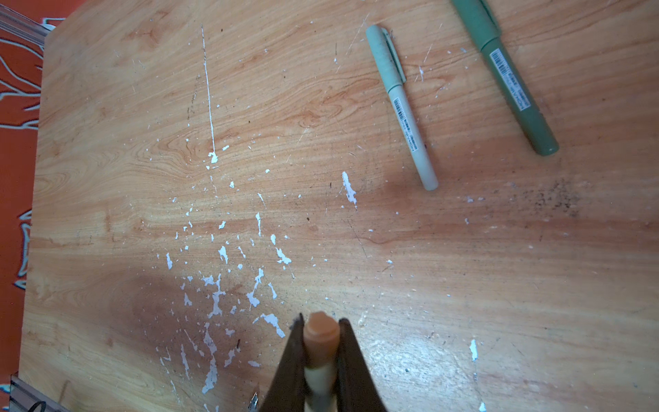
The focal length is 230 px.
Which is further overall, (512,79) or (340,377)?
(512,79)

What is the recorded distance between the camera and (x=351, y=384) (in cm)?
6.3

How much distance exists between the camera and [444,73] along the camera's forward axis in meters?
0.177

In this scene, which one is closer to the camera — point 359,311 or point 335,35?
point 359,311

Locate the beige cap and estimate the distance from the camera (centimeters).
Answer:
(321,339), 7.4 centimeters

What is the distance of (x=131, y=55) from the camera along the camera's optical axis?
1.241 ft

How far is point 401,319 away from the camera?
6.98 inches

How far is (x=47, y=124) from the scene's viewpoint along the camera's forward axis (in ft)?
1.664

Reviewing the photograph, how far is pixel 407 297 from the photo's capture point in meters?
0.177

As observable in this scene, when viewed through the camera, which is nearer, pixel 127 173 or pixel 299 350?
pixel 299 350

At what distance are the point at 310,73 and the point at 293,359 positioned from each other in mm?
227

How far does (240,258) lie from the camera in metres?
0.249

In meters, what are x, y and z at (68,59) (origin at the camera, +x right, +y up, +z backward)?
(-0.537, 0.278, -0.488)

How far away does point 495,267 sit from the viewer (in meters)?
0.155

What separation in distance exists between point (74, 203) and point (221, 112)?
1.240ft

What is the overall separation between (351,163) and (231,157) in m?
0.144

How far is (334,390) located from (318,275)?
132 mm

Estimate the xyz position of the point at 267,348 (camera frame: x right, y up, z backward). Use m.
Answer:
(-0.053, -0.137, -0.226)
